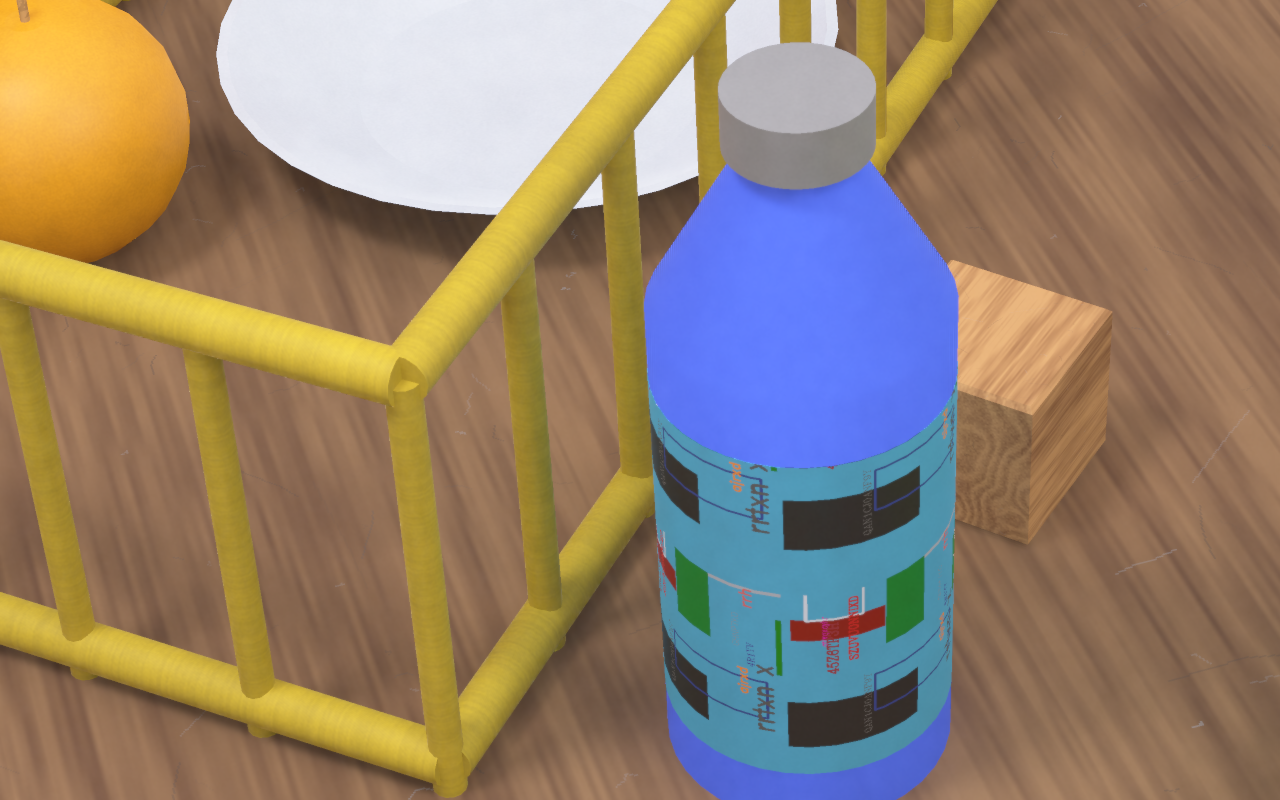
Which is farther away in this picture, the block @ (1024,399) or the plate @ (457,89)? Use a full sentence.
Of the two, the block @ (1024,399) and the plate @ (457,89), the farther is the plate.

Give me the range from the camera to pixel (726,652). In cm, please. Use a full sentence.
Pixel (726,652) appears at a camera distance of 69.9 cm.

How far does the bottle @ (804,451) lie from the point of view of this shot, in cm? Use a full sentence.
The bottle @ (804,451) has a depth from the camera of 65.6 cm.

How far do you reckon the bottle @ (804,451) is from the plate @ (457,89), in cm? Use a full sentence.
Measured in 3D, the distance from the bottle @ (804,451) to the plate @ (457,89) is 30.5 cm.

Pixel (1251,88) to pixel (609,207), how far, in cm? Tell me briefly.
Straight-line distance, pixel (1251,88) to pixel (609,207): 25.5 cm.

